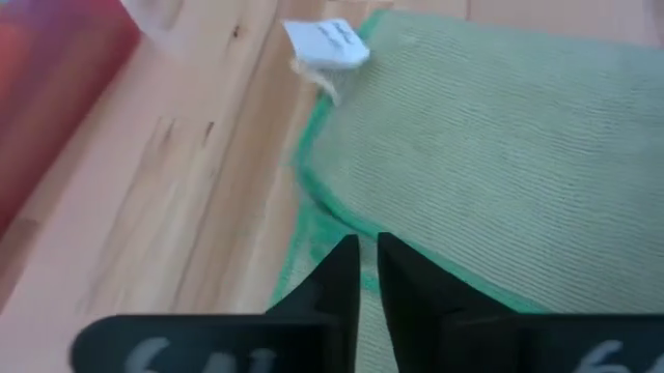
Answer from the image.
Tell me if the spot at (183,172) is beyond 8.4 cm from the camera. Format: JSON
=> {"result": true}
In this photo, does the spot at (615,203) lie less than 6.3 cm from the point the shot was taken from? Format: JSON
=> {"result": false}
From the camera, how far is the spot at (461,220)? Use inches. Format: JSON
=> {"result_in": 6.0}
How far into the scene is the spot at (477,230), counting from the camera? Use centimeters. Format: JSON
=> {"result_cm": 15.0}
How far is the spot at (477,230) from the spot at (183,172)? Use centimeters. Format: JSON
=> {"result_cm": 15.9}
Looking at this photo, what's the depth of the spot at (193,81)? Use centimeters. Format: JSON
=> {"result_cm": 21.5}
